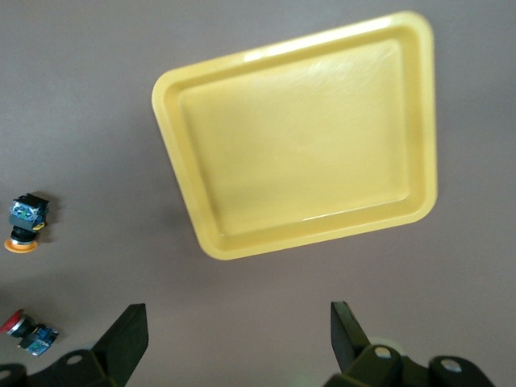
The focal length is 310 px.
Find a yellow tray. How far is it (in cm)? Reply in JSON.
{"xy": [302, 129], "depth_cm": 41.1}
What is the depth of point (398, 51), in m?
0.375
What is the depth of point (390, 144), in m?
0.418
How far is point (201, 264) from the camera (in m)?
0.488
